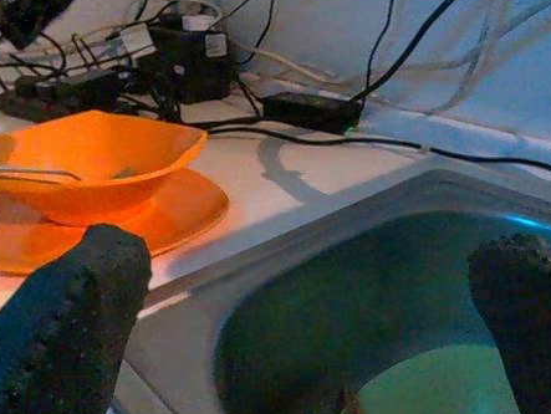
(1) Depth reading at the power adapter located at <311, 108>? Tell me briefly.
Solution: About 25.2 inches from the camera.
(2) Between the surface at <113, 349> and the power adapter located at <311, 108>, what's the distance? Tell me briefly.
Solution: Around 22.8 inches.
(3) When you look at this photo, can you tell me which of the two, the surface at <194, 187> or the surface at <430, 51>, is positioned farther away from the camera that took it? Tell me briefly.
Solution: The surface at <430, 51> is deeper.
